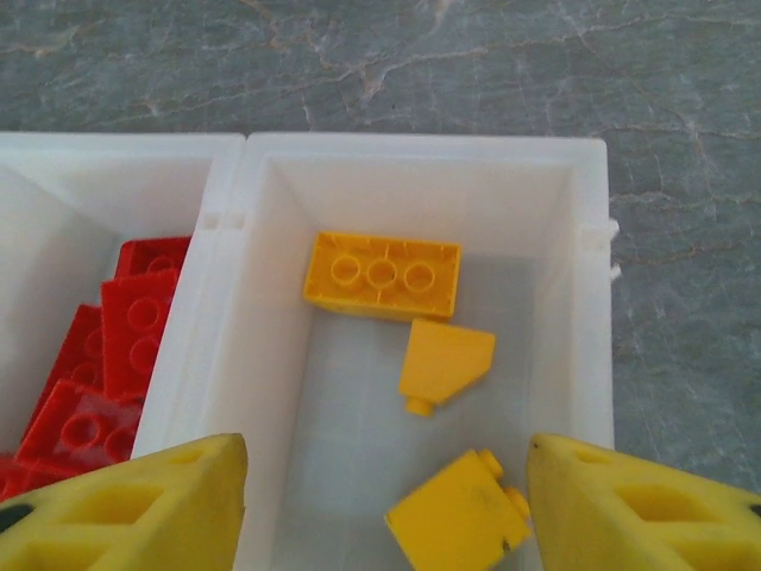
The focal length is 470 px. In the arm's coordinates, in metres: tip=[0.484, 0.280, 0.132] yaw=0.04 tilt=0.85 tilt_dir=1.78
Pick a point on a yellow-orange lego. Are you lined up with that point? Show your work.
Yellow-orange lego: pixel (371, 276)
Spot straight below the gripper: (434, 460)
Gap right in the image ≈ -0.021 m
Gap up in the image ≈ 0.073 m
Image right, in the arm's axes = (cos(yaw), sin(yaw)) = (cos(0.04), sin(0.04)) = (0.999, 0.040)
Image up, in the arm's axes = (-sin(yaw), cos(yaw)) = (-0.040, 0.999)
Move = gap right * image right + gap up * image up = -0.021 * (0.999, 0.040) + 0.073 * (-0.040, 0.999) = (-0.024, 0.072) m
Target = tip + move = (0.484, 0.280) + (-0.024, 0.072) = (0.460, 0.352) m
Distance to move = sqrt((-0.024)^2 + 0.072^2) = 0.076 m
Lined up (within 0.02 m)? 0.076 >= 0.02, so no
